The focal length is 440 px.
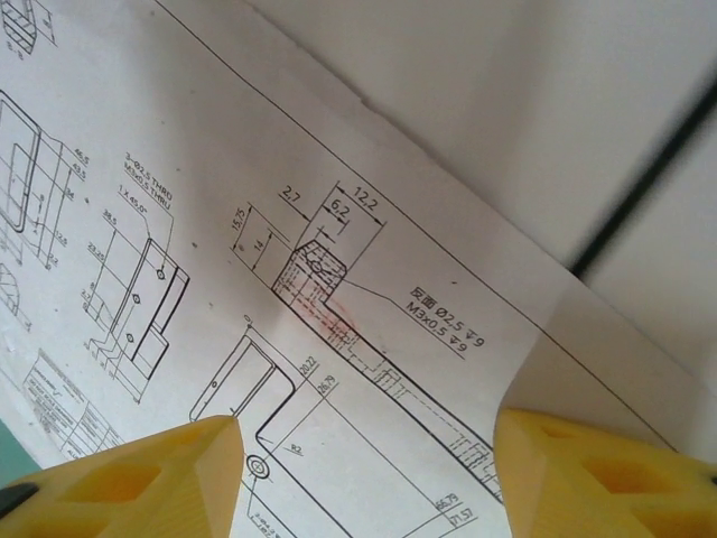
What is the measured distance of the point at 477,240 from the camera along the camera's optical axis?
8.0cm

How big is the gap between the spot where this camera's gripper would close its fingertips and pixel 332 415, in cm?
2.1

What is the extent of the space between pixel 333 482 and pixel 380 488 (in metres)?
0.015

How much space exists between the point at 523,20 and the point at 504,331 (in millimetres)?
52

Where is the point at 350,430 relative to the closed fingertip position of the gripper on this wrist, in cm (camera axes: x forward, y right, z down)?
(1.8, -0.4, 0.5)

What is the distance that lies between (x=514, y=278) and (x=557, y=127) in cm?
2.6

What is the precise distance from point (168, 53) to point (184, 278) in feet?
0.185

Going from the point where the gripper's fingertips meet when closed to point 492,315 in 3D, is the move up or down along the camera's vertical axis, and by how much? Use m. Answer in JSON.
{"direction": "up", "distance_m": 0.027}

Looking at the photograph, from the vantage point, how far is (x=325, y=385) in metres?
0.110

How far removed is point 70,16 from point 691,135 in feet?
0.440

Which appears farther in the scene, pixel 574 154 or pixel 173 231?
pixel 173 231

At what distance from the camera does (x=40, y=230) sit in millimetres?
150

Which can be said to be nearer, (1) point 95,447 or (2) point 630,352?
(2) point 630,352

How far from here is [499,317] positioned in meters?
0.083

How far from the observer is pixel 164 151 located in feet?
0.358

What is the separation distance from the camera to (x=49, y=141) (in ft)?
0.427

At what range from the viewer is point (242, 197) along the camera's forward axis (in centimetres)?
10.2

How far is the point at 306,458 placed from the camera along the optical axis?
4.81 inches

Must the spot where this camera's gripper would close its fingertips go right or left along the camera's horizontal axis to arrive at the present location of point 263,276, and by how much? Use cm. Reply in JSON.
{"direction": "left", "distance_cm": 2.5}

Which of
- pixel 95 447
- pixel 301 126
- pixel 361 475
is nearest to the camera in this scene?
pixel 301 126

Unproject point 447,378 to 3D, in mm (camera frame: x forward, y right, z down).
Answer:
(93, 19, 22)

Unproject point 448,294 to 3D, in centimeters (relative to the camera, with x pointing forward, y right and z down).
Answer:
(8.6, 1.8, 0.4)

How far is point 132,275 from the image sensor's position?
0.439ft

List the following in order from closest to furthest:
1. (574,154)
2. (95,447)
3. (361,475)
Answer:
(574,154)
(361,475)
(95,447)

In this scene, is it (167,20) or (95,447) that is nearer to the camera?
(167,20)

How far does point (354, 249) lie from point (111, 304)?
0.319 ft

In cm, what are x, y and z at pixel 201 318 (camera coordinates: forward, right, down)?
(12.5, -4.4, 1.3)
